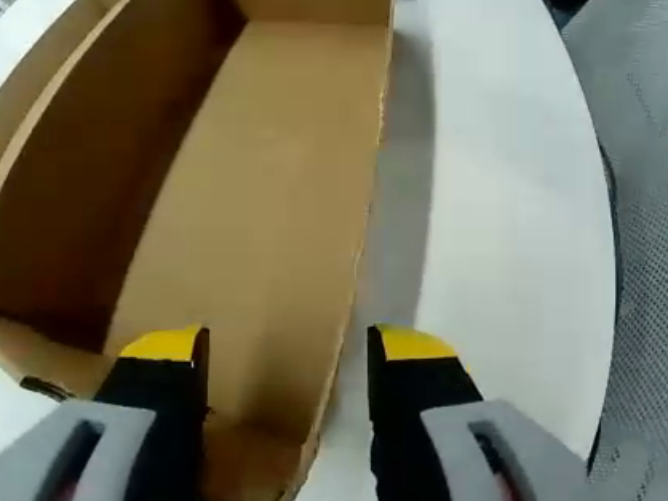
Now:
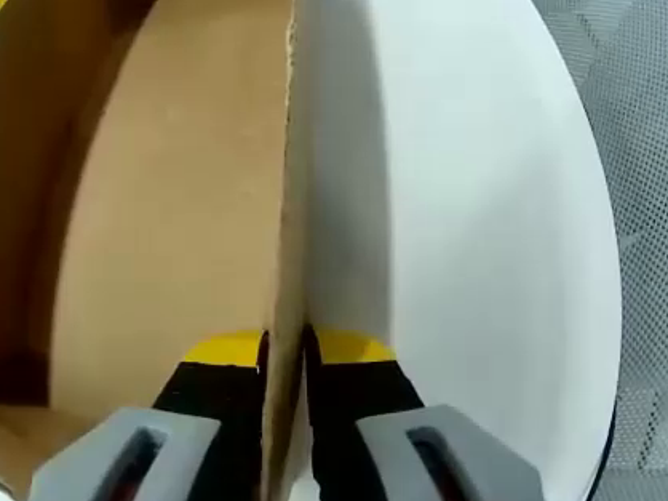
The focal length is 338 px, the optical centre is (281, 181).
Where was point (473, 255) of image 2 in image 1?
[491, 279]
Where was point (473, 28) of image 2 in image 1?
[519, 87]
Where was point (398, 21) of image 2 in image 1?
[456, 74]
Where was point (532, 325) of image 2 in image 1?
[532, 345]
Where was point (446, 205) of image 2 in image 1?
[475, 235]
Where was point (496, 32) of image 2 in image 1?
[538, 93]
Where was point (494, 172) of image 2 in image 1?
[518, 213]
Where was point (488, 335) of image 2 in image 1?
[494, 346]
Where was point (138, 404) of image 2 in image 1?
hidden
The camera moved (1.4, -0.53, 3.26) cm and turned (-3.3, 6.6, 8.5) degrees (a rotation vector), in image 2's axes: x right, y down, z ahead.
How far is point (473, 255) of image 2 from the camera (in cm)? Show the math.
Same point in image 1: (491, 279)
Lens distortion: too large to triangulate
Estimated depth ≈ 12.2 cm
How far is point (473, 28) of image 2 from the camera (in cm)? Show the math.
Same point in image 1: (519, 87)
Lens distortion: too large to triangulate
Estimated depth ≈ 17.3 cm
